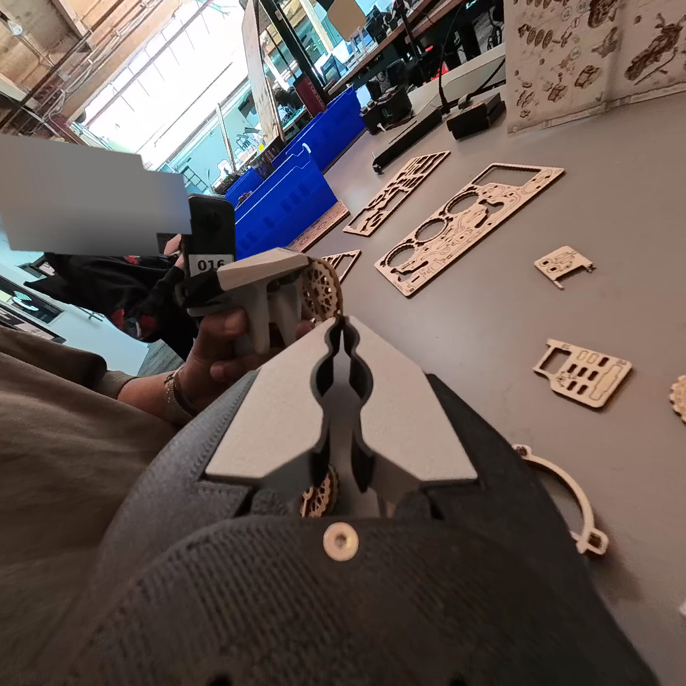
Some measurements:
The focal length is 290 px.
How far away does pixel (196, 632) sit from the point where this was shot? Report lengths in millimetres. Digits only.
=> 40
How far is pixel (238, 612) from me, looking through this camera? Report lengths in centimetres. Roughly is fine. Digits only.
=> 4
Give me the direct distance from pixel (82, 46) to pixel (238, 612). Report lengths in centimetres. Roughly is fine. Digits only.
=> 694
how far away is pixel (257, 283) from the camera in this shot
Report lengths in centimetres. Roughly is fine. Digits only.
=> 17
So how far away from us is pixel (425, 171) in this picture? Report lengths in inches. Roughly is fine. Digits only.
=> 16
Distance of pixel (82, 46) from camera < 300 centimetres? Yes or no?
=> No
